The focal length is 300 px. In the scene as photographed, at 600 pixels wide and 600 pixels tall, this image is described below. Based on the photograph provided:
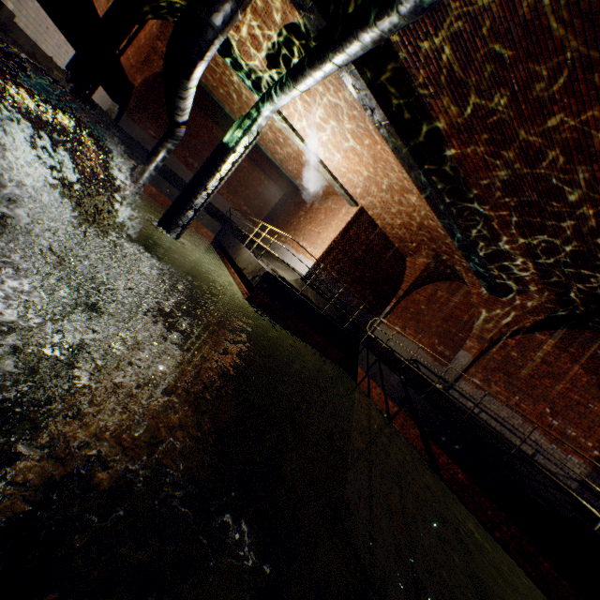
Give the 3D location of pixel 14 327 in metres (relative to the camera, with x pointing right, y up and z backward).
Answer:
(-6.50, -0.63, -6.84)

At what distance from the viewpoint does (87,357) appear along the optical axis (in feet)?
27.7

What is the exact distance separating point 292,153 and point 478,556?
15.0 m

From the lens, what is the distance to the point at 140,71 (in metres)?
12.3

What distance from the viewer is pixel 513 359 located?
1000 cm

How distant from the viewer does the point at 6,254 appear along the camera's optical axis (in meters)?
4.43

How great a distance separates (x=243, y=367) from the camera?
1051cm

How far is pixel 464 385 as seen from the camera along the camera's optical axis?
34.8ft

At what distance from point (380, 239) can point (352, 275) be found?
6.61ft

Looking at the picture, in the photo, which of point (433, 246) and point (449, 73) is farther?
point (433, 246)

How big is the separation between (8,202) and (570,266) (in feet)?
35.2

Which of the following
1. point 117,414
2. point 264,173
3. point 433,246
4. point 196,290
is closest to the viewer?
point 117,414

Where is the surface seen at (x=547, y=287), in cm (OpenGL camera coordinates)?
(706, 36, -857)

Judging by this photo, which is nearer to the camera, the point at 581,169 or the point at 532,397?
the point at 581,169

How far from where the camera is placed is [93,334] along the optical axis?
9.50m

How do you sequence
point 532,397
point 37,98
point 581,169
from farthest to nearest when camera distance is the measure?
point 532,397, point 581,169, point 37,98

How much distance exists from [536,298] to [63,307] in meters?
14.3

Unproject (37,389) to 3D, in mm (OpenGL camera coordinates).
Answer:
(-5619, -1920, -6434)

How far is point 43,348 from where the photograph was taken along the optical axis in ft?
23.8

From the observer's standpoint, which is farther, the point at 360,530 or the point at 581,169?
the point at 360,530

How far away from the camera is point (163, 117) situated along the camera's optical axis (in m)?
17.1

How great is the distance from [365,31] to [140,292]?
554 inches

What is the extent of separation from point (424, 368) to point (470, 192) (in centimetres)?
727
